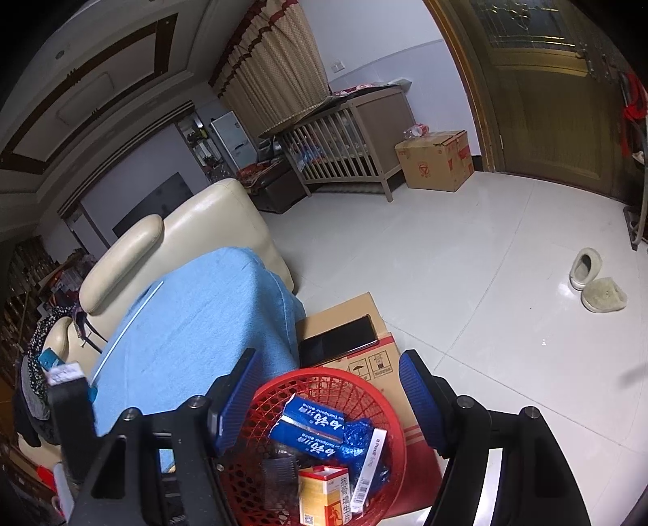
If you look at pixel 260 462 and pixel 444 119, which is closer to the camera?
pixel 260 462

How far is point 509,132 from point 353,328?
193.2 centimetres

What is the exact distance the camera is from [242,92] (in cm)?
298.8

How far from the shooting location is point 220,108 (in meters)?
3.71

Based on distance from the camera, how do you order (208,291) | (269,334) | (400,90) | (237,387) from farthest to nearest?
(400,90) → (208,291) → (269,334) → (237,387)

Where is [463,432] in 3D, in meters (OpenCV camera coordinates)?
(0.045, 0.049, 0.064)

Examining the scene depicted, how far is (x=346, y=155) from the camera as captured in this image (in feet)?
6.04

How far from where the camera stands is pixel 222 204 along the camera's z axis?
0.91 m

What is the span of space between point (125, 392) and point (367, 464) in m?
0.54

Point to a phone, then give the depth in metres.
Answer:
(338,344), 0.495 metres

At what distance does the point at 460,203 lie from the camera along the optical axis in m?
1.45

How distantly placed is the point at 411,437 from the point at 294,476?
180mm

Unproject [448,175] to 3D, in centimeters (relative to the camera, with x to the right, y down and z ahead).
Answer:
(86.9, -78.4, 151.5)

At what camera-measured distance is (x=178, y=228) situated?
2.789 ft

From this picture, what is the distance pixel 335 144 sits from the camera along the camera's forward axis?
1.82 meters

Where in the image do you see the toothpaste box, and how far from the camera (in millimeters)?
(312, 429), 293 millimeters

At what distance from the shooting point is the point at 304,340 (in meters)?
0.54

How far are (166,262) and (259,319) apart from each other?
28.37 inches

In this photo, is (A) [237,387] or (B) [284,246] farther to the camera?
(B) [284,246]
